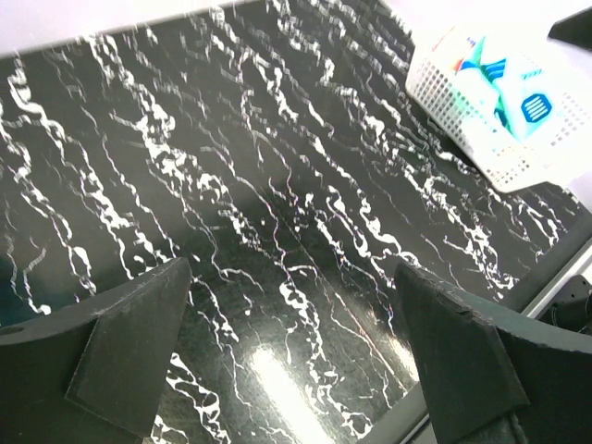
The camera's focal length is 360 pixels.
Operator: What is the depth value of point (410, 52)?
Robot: 74.7 centimetres
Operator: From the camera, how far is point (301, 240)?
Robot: 50.6 centimetres
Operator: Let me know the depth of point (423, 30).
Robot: 63.0 centimetres
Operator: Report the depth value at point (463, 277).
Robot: 54.3 centimetres
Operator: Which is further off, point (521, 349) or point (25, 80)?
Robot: point (25, 80)
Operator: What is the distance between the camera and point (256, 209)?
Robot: 51.0 centimetres
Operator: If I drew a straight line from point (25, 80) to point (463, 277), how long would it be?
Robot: 70.2 centimetres
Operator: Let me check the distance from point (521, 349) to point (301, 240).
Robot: 43.8 centimetres
